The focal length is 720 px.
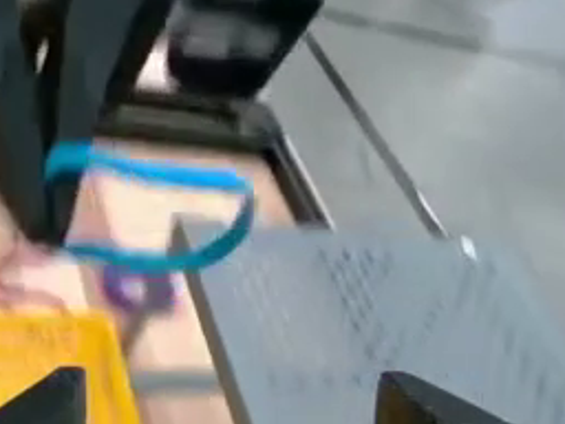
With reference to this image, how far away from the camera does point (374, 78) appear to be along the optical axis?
128.70 inches

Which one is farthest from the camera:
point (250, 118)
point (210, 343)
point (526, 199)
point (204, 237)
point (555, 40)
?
point (555, 40)

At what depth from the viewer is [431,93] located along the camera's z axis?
3388 millimetres

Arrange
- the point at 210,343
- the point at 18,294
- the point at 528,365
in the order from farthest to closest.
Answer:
the point at 18,294 > the point at 528,365 > the point at 210,343

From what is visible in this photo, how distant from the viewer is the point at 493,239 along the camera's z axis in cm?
268.0

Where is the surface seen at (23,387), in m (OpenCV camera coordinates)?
(-0.164, 0.111, 0.430)

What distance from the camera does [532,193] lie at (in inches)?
120.92

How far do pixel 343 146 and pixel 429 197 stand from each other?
35.6 centimetres

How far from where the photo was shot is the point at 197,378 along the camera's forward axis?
50.3 centimetres

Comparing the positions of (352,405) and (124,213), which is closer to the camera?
(352,405)

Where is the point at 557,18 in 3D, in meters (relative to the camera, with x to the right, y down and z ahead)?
(1.722, -1.220, 5.056)

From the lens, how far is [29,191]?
0.166 meters

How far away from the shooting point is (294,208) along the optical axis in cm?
70.9

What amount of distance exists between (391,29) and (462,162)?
1052mm

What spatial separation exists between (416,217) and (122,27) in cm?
242.2

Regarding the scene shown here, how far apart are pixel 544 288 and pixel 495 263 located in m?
2.241

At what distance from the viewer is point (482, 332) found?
42.3 cm

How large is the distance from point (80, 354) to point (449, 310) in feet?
0.727

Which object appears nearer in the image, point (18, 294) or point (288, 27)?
point (288, 27)

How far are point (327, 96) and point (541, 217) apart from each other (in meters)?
0.943

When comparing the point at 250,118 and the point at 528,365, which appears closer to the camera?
the point at 528,365

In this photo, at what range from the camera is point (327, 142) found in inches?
106.40

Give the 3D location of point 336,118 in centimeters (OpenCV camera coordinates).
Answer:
(19.2, -35.2, 285.6)
